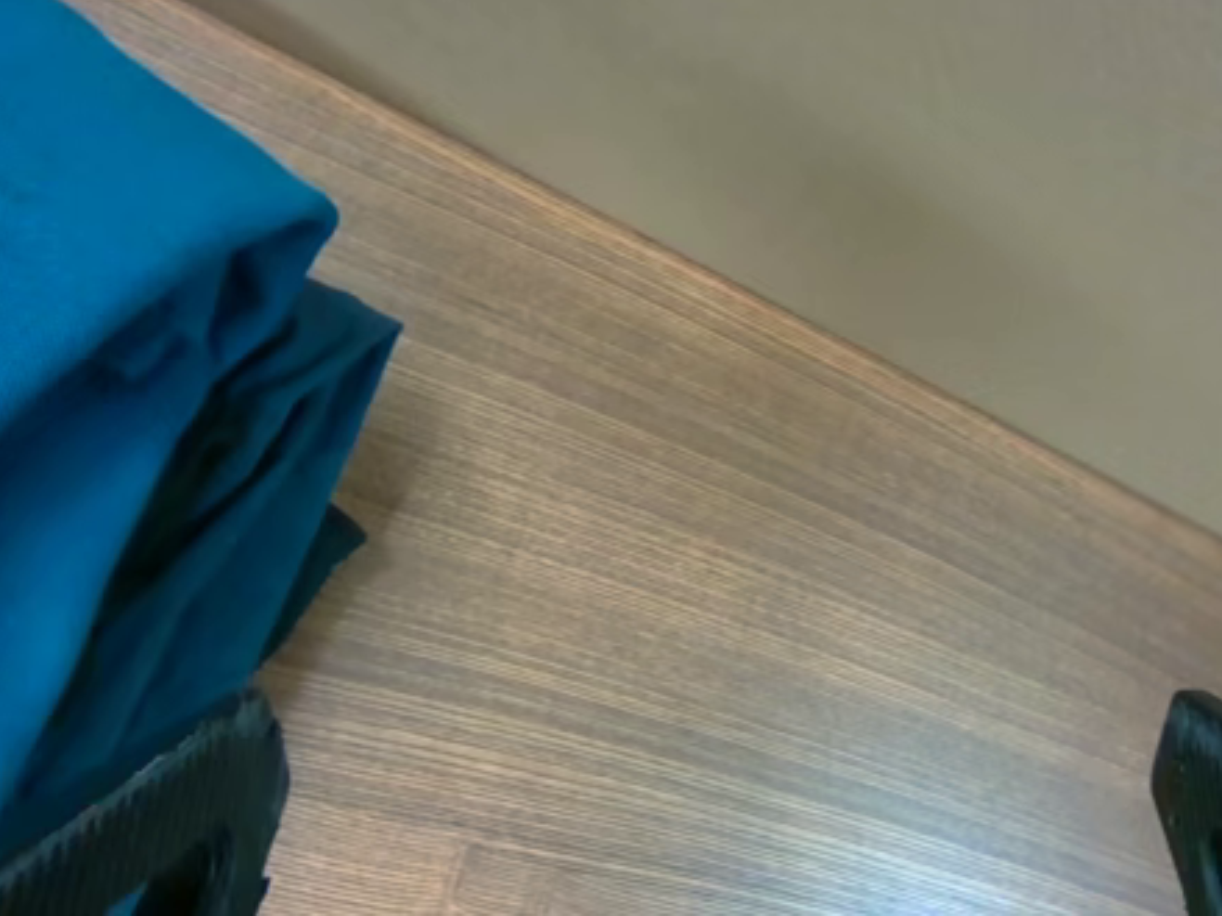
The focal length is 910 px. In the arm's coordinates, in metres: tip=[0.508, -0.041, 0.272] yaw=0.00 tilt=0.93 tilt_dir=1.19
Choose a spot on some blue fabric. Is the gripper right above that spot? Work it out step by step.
Blue fabric: at (4, 332)
Where the gripper would land: (374, 763)
Error right in the picture ≈ -0.101 m
Error up in the picture ≈ 0.074 m
Picture right, in the arm's axes = (cos(yaw), sin(yaw)) = (cos(0.00), sin(0.00)) = (1.000, 0.000)
Picture up, in the arm's axes = (-sin(yaw), cos(yaw)) = (0.000, 1.000)
Move = error right × picture right + error up × picture up = -0.101 × (1.000, 0.000) + 0.074 × (0.000, 1.000) = (-0.101, 0.074) m
Target = tip + move = (0.508, -0.041) + (-0.101, 0.074) = (0.407, 0.033) m
Distance to move = √((-0.101)² + 0.074²) = 0.125 m
Lined up (within 0.02 m)? 0.125 ≥ 0.02, so no
